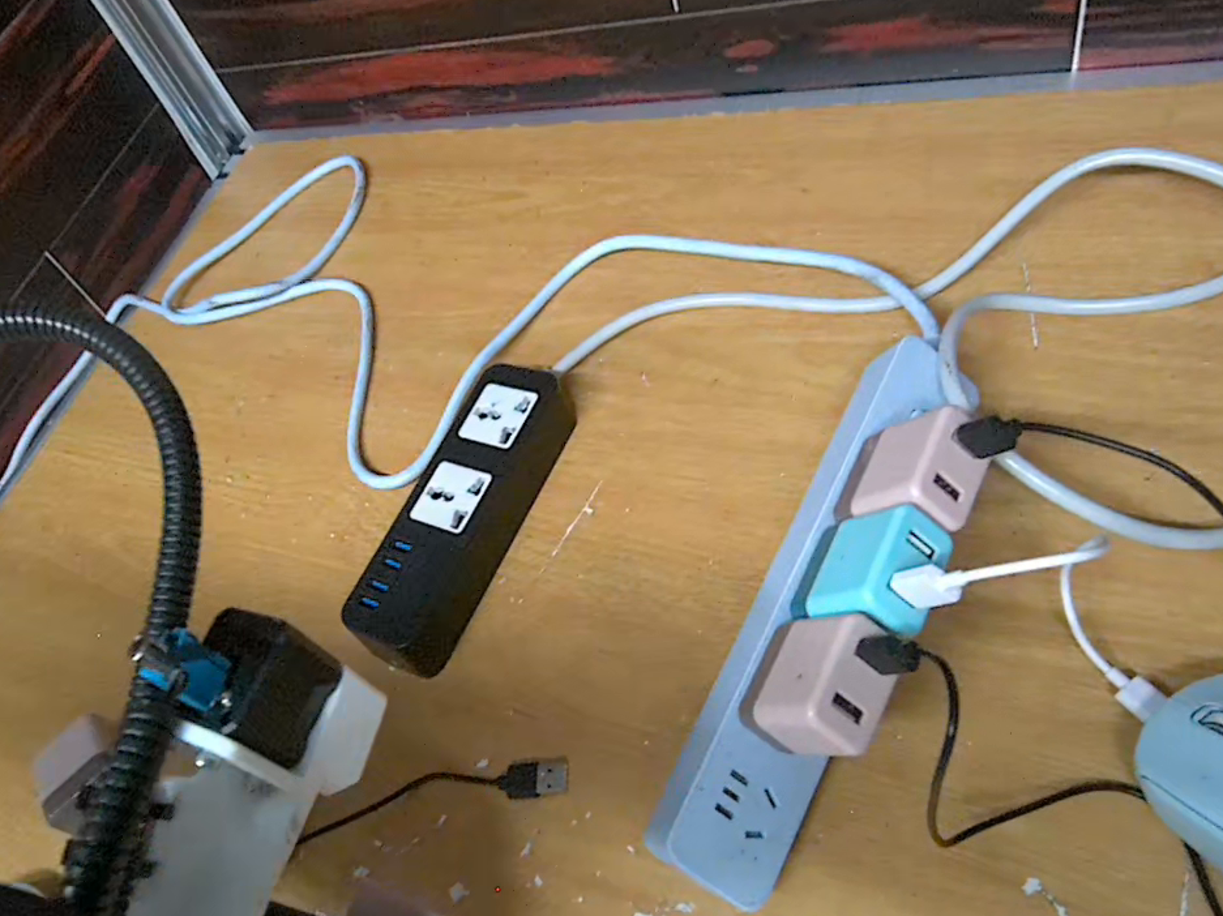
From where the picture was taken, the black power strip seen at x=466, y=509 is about 43 centimeters away.
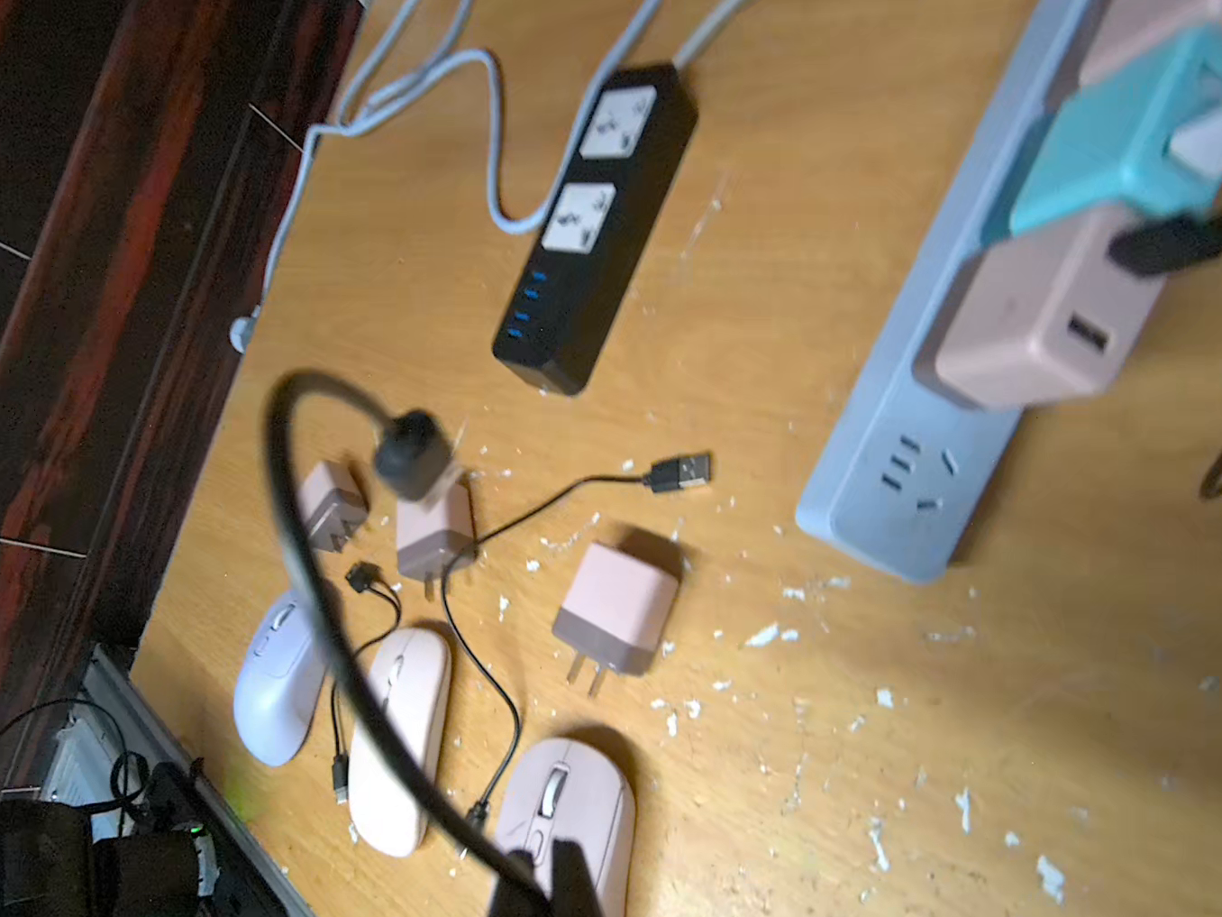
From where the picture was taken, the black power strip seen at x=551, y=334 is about 31 centimeters away.
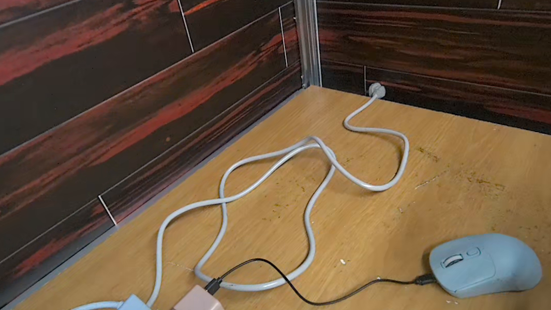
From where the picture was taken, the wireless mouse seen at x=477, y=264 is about 34 centimeters away.
